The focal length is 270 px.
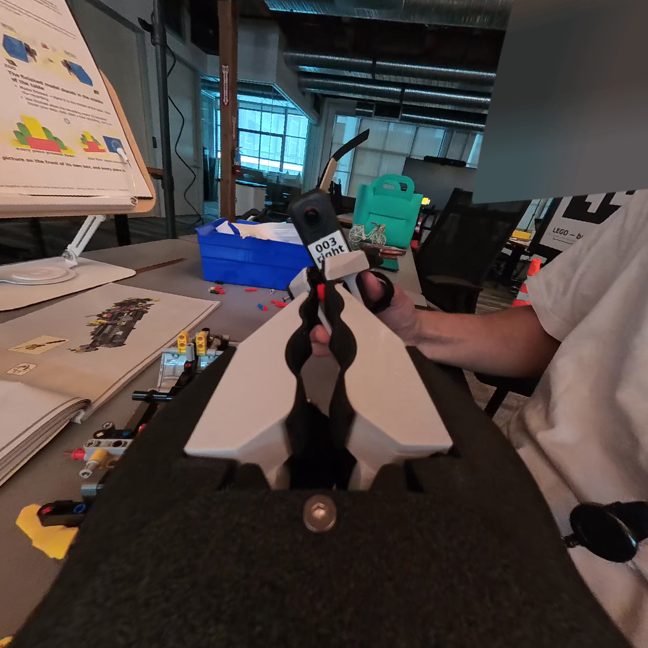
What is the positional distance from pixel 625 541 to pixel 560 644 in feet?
0.64

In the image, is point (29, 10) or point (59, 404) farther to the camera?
point (29, 10)

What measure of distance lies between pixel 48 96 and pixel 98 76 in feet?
0.37

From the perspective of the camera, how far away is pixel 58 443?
206 millimetres

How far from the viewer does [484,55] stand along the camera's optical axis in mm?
3896

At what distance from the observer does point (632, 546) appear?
0.15 meters

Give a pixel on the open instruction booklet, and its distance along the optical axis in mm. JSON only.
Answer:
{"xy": [105, 336], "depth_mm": 331}

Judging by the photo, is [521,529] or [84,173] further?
[84,173]

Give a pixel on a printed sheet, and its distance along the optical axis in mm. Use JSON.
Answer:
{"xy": [52, 115], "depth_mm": 376}

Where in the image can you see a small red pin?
(320, 290)

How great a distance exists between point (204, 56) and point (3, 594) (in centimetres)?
688.8

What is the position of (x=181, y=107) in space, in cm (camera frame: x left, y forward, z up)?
(242.8, 463.9, 370.0)

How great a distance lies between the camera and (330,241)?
297mm

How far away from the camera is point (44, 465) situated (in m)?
0.19

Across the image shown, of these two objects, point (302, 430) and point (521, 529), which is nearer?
point (521, 529)

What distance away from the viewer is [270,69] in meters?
4.58

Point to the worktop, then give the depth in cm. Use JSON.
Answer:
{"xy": [242, 308], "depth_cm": 46.8}

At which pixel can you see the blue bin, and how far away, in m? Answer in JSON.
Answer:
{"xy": [245, 259], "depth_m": 0.535}

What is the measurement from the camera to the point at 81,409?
0.23 m

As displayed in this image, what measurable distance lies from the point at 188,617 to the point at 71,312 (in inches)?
18.31

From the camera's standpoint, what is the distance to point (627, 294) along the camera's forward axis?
0.795ft

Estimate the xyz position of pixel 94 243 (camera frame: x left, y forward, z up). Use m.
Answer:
(2.299, 2.721, 0.809)
